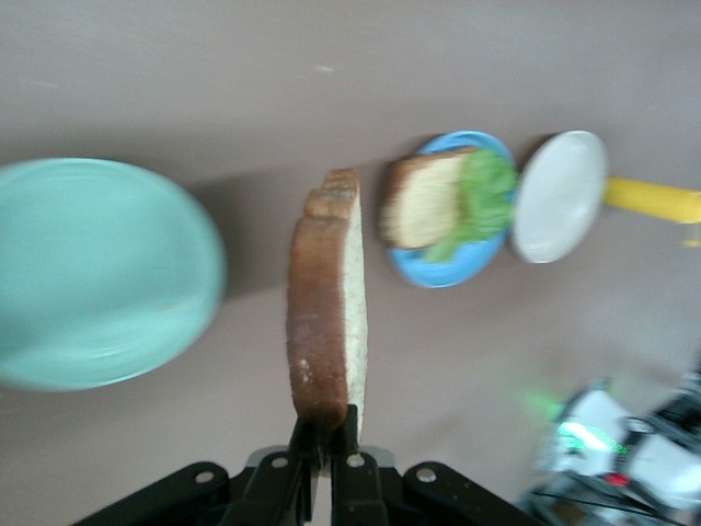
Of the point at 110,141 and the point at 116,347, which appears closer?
the point at 110,141

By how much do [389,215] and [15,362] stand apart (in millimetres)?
365

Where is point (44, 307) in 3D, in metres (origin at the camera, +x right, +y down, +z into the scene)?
(-0.259, 0.033, 0.352)

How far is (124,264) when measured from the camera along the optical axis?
0.376m

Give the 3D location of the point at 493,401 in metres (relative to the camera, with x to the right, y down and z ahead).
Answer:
(0.245, 0.235, 0.743)

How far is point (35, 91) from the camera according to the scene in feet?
1.025

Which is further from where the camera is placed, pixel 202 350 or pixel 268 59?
pixel 202 350

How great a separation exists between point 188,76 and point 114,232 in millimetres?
148

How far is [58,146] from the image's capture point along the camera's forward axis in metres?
0.330

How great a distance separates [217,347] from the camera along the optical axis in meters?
0.455

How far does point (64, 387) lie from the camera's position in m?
0.361

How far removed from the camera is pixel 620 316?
85.3cm

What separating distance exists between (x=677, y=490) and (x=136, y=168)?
1.031 metres

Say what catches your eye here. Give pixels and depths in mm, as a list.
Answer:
- blue plate (448,269): 542 mm

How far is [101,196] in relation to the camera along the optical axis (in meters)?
0.347

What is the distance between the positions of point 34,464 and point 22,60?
14.29 inches

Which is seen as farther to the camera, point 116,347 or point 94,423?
point 94,423

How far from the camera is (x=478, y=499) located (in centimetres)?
9.9
